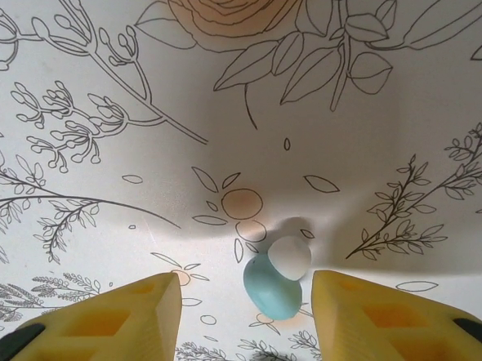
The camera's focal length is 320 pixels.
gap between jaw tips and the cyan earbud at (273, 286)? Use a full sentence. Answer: Measured from the fingertips, the cyan earbud at (273, 286) is 0.8 cm away.
